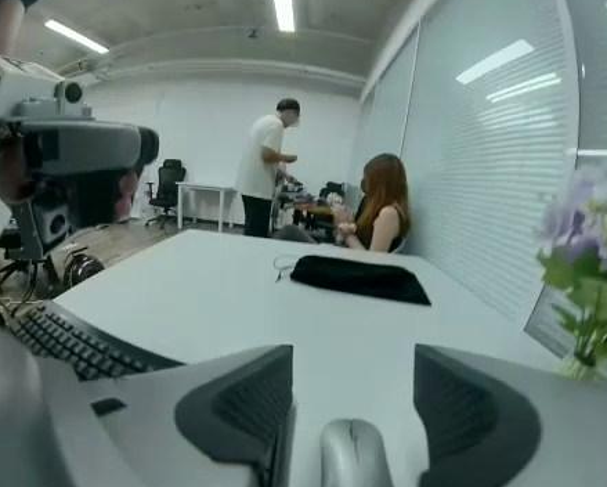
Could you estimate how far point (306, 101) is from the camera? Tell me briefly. That's 10.1 feet.
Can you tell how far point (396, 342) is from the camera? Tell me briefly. It's roughly 1.0 feet from the lens.
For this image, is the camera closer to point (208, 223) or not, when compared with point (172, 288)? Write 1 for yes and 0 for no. 0
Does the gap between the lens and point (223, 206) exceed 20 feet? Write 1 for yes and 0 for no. 0
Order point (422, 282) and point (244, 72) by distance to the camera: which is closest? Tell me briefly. Point (422, 282), it seems.
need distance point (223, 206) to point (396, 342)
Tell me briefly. Somewhere around 12.2 feet.
